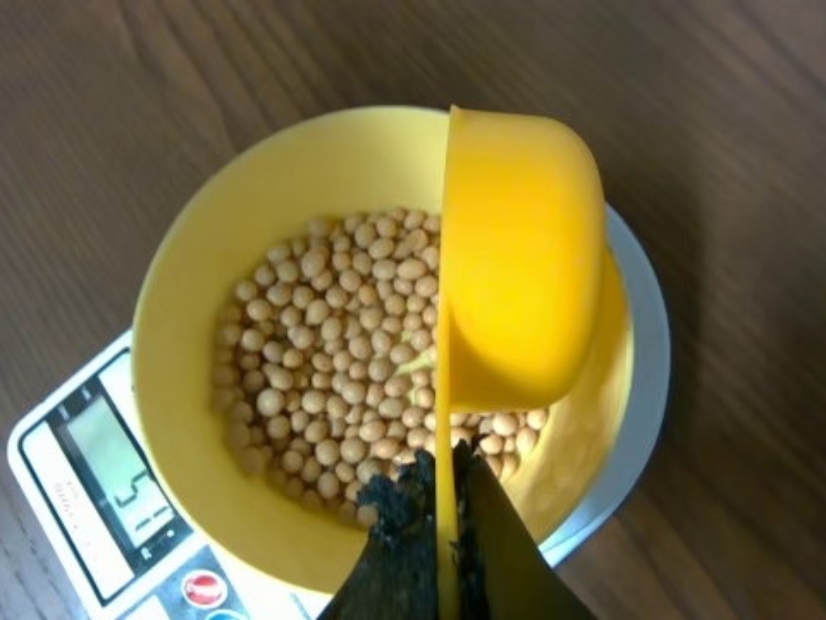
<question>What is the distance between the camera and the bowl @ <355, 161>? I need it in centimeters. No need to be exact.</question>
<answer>16 cm</answer>
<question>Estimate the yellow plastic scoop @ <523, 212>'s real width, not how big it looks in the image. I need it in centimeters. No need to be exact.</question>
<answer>3 cm</answer>
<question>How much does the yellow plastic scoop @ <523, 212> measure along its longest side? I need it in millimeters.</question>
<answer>57 mm</answer>
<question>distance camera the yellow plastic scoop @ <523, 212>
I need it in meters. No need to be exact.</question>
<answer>0.10 m</answer>
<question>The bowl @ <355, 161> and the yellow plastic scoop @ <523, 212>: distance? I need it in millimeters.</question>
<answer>79 mm</answer>
